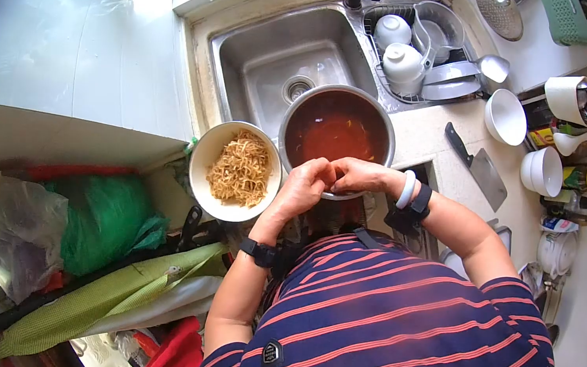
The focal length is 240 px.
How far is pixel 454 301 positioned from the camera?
0.611 feet

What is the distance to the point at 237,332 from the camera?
0.29 m

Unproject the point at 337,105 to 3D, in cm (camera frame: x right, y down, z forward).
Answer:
(9.1, -16.2, 47.3)

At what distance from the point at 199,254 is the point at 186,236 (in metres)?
0.09

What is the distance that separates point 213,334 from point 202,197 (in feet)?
0.96

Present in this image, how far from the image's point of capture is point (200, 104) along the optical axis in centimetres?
55.4

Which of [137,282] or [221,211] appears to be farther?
[221,211]

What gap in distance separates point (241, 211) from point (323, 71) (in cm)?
54.2

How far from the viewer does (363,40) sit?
0.54 metres

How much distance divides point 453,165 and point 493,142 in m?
0.15

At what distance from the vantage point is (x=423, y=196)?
13.81 inches

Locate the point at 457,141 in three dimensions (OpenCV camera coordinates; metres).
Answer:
(0.398, -0.104, 0.482)

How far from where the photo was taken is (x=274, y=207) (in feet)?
1.24

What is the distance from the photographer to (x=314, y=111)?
1.569 ft

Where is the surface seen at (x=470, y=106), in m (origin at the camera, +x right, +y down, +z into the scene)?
(0.461, -0.203, 0.483)

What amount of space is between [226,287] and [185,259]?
197 mm

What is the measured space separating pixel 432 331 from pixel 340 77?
74.5cm

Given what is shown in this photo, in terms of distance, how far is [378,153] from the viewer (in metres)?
0.48

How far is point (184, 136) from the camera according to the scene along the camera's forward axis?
480 mm
